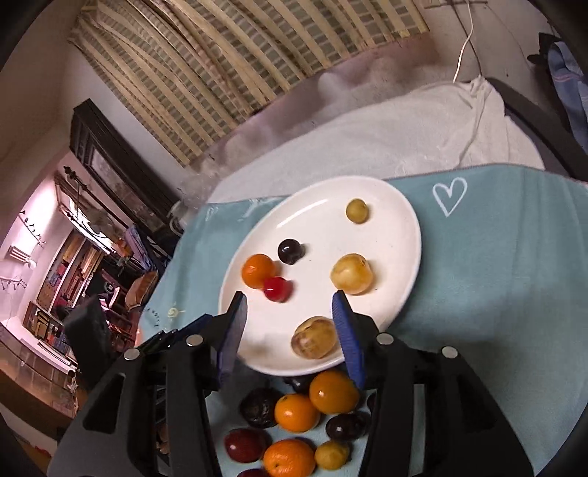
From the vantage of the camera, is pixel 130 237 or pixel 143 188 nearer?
pixel 143 188

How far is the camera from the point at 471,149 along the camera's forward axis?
0.648ft

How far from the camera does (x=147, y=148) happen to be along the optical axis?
127.4 cm

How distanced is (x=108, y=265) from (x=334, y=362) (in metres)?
4.721

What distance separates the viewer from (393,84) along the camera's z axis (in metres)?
0.708

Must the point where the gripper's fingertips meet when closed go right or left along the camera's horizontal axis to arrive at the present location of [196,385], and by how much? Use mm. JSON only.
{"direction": "left", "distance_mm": 30}

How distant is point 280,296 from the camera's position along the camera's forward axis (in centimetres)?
25.1

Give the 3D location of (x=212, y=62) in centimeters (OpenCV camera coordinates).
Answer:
(-31.2, -70.6, 65.2)

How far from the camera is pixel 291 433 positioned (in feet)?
0.506

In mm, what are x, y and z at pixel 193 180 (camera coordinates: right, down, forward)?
(-550, -337, 1164)

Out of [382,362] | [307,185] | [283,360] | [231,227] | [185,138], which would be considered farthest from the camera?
[185,138]

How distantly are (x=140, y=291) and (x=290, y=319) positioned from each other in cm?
199.7

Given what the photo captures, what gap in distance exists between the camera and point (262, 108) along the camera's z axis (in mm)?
844

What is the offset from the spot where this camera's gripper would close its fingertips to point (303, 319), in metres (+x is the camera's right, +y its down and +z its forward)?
(0.012, 0.047, 0.099)

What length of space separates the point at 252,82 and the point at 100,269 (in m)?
4.303

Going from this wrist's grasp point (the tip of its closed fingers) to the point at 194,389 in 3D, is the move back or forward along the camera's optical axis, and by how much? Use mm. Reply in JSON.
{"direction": "back", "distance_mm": 77}

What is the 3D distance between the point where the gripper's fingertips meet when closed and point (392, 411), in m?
0.090

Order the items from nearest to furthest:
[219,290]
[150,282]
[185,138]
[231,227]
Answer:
1. [219,290]
2. [231,227]
3. [185,138]
4. [150,282]

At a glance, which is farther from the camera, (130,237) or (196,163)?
(130,237)

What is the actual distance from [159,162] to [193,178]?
50.1cm

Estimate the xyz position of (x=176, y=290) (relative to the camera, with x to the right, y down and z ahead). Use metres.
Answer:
(-0.248, 0.110, 0.438)

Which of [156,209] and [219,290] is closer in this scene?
[219,290]

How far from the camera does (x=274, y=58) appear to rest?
2.120 ft

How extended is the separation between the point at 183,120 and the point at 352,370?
129.9 cm

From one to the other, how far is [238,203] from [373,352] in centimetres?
51.8

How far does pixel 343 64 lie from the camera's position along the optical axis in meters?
0.699

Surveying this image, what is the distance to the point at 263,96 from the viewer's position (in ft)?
2.507
